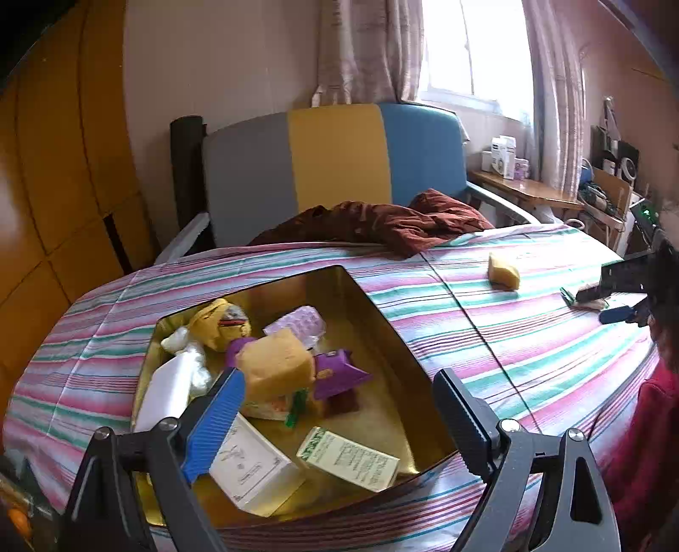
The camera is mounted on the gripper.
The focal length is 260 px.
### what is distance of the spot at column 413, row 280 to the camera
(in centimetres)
roughly 40.4 centimetres

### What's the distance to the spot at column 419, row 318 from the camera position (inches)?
roughly 13.0 inches

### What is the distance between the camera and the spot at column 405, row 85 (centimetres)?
roughly 84.3 centimetres

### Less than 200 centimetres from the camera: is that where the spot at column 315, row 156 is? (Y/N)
Y

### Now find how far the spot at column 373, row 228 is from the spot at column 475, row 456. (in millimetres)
roughly 453 millimetres

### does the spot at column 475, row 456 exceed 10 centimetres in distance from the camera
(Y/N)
N

